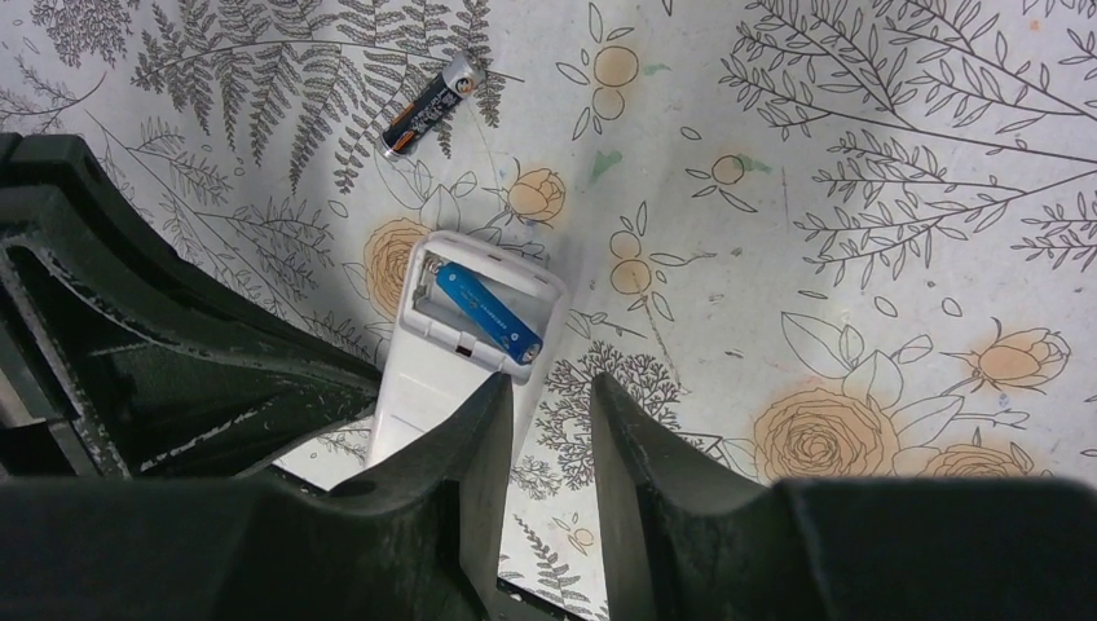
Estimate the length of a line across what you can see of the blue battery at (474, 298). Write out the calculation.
Real span ≈ 4.0 cm
Edge pixels: (442, 266), (534, 357)
Span in the image = √((534 − 442)² + (357 − 266)²) = 129 px
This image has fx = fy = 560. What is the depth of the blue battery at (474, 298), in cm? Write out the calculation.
Distance from the camera = focal length × real span ÷ span in the image = 560 × 4.0 ÷ 129 = 17.4 cm
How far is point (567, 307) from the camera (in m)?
0.181
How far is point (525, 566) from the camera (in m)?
0.224
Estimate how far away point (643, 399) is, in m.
0.185
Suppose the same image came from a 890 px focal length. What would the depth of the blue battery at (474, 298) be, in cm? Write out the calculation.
Distance from the camera = focal length × real span ÷ span in the image = 890 × 4.0 ÷ 129 = 27.6 cm
